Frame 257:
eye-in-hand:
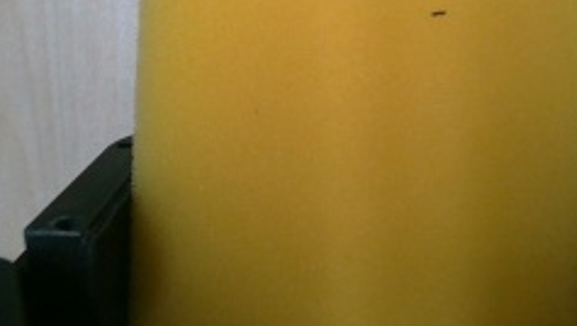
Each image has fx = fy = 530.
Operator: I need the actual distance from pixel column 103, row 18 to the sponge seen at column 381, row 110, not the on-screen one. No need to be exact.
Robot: about 14 centimetres
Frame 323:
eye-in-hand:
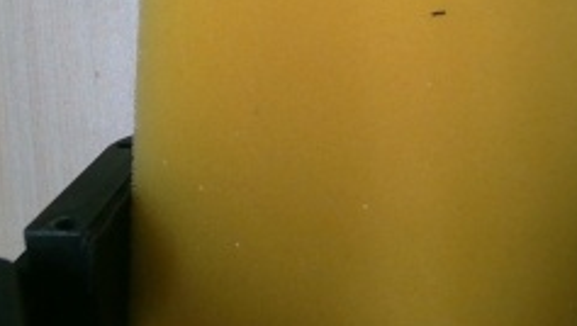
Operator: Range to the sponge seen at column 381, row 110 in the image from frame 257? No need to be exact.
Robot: about 6 centimetres
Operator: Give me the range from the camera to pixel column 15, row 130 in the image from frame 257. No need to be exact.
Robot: about 18 centimetres
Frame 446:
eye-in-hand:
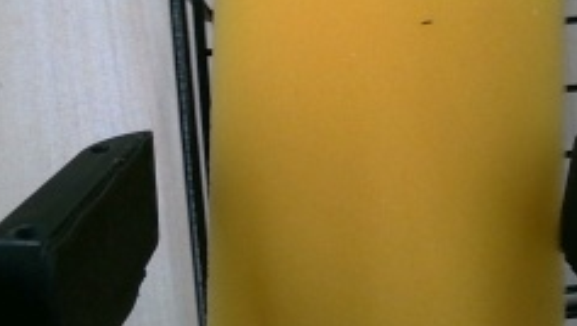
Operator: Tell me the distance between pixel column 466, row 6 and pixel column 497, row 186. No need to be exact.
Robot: about 4 centimetres
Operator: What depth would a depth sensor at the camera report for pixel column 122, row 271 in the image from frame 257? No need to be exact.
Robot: about 7 centimetres
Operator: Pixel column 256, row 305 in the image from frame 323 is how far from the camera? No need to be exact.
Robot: about 6 centimetres
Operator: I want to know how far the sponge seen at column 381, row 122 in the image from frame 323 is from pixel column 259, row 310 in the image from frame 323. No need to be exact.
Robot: about 3 centimetres
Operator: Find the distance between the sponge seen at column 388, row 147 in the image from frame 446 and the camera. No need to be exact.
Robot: about 10 centimetres
